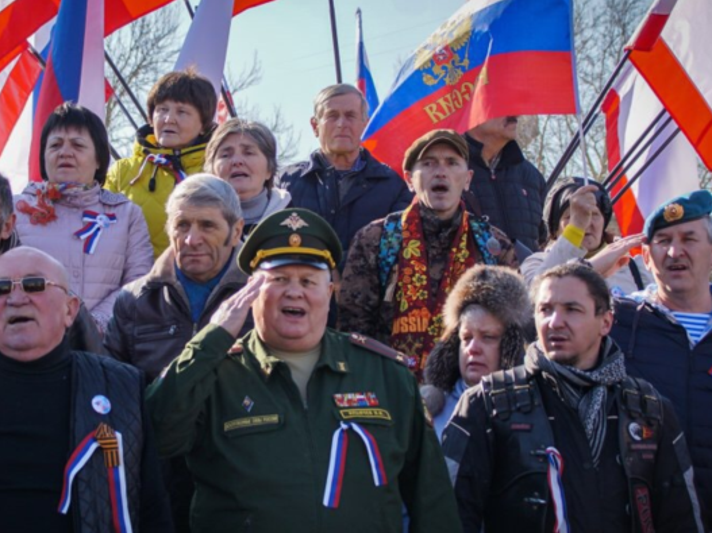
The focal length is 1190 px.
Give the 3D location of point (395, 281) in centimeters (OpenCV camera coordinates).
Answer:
(20, 8, 617)

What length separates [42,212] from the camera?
6.07 meters

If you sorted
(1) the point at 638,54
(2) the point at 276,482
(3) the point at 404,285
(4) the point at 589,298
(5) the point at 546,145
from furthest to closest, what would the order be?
(5) the point at 546,145 → (1) the point at 638,54 → (3) the point at 404,285 → (4) the point at 589,298 → (2) the point at 276,482

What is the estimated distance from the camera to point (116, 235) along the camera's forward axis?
6047 mm

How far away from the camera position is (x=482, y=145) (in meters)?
7.67

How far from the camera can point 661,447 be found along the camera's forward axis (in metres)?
4.92

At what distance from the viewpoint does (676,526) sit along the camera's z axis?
490 cm

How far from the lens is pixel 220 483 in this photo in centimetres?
430

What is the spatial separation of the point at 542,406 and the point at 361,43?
402 inches

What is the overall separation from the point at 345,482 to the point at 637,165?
32.4 feet

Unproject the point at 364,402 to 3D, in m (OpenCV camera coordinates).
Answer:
(0.03, 0.51, 4.45)

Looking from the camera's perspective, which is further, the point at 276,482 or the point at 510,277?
the point at 510,277

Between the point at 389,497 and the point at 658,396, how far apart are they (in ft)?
4.36

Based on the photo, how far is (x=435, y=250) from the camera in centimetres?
627

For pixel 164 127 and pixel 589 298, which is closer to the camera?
pixel 589 298

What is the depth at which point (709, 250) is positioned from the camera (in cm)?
603

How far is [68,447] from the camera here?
4.15 meters

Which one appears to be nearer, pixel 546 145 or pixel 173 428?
pixel 173 428

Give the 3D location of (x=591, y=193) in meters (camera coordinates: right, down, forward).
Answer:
(1.37, -0.43, 7.17)

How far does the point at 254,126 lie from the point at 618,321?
7.06 ft

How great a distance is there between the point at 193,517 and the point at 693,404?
8.16ft

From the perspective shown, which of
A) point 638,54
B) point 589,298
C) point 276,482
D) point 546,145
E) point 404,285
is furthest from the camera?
point 546,145

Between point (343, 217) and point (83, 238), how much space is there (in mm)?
1644
